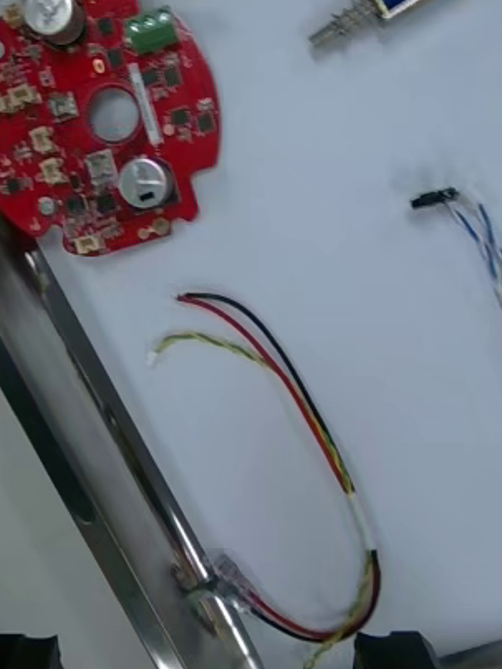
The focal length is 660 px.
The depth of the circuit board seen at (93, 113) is 22.8 centimetres.
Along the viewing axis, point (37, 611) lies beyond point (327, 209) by 6.0 centimetres.
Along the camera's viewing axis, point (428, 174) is 21.9 centimetres out.
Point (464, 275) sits 22.5 centimetres from the camera.
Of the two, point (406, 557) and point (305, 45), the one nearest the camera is point (305, 45).
